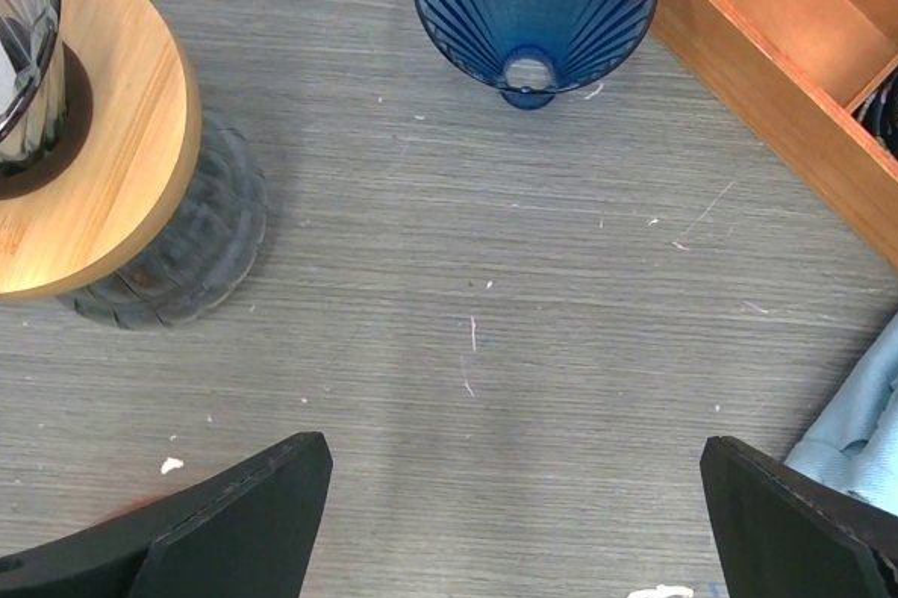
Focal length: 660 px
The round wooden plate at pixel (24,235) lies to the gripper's left.
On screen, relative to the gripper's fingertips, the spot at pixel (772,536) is lower.
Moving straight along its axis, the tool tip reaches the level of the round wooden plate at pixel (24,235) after 82 mm.
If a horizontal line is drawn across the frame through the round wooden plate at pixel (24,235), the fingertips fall below it.
